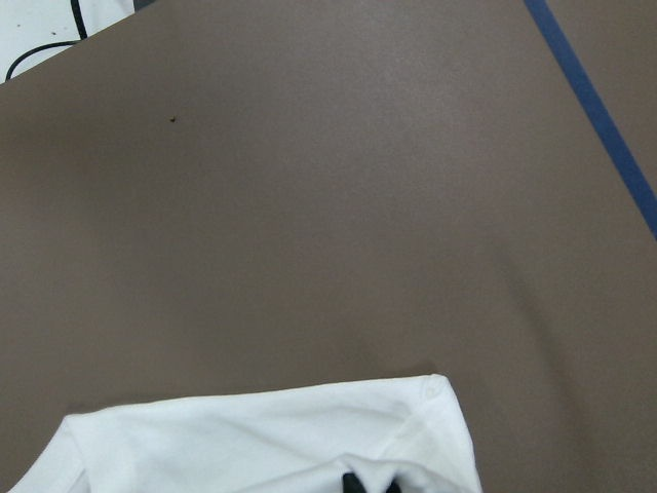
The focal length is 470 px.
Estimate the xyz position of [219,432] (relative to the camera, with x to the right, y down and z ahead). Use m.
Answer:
(-0.059, 0.101, 0.255)

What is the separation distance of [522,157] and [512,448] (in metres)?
0.148

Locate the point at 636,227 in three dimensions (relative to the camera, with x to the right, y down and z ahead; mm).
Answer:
(154, -9, 237)

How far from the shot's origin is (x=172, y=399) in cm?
26.3

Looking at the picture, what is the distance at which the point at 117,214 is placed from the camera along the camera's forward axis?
0.286 metres

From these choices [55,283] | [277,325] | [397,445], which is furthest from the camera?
[55,283]

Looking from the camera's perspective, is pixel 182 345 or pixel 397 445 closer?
pixel 397 445

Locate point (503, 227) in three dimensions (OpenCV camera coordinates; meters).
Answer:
(0.091, -0.009, 0.248)

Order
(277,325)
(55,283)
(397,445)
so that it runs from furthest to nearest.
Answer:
(55,283) > (277,325) > (397,445)

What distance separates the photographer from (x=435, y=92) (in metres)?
0.264

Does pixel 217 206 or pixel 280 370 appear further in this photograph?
pixel 217 206

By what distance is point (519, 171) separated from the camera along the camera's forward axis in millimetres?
251

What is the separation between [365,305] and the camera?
0.254 meters

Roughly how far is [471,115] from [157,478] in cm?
26.1

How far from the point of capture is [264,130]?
278mm

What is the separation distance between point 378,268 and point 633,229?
0.129 m

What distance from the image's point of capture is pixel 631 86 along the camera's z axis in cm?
24.7

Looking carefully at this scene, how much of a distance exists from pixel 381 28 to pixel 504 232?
137mm

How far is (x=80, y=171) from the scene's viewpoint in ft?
0.963

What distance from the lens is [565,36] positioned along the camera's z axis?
257 millimetres

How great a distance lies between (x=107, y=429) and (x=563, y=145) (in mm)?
292
